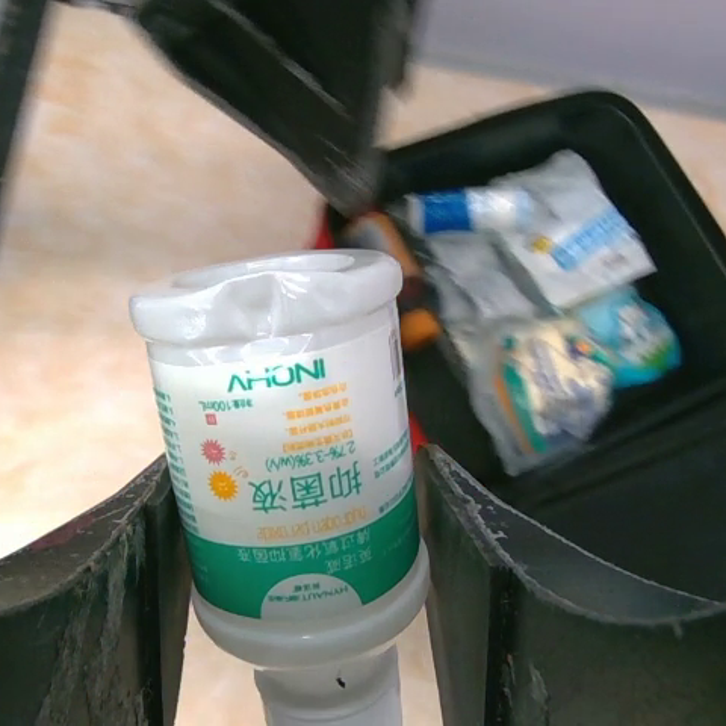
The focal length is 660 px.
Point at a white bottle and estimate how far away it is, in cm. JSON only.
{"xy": [268, 331], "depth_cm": 9.5}
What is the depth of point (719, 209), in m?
0.555
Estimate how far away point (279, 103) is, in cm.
17.6
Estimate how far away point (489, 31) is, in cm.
57.5
